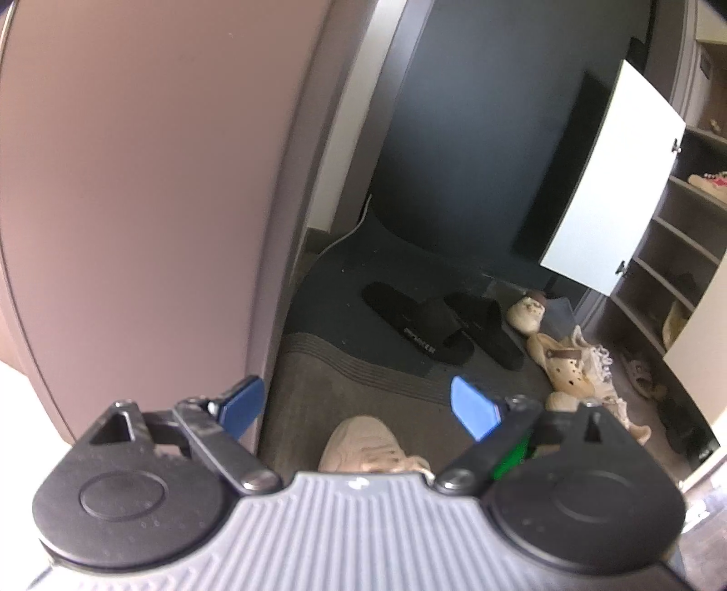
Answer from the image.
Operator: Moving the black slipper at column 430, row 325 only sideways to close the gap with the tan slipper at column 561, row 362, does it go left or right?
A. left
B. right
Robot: B
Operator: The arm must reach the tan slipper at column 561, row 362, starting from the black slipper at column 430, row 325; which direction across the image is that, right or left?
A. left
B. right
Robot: B
